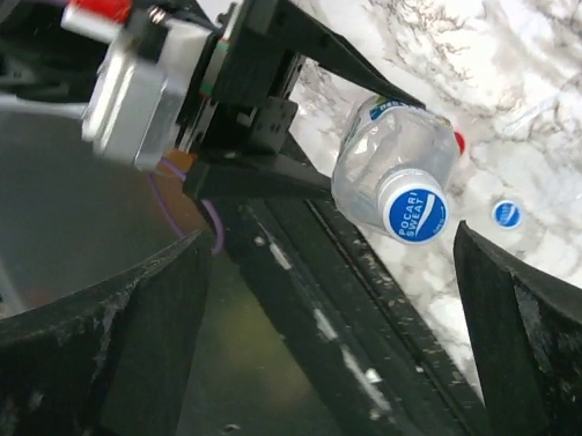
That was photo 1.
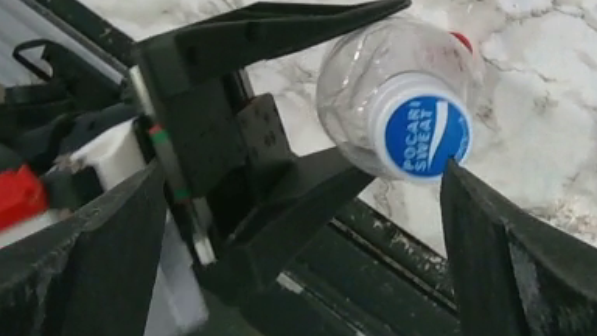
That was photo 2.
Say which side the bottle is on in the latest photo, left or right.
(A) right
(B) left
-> (A) right
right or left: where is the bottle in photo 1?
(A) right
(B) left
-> (A) right
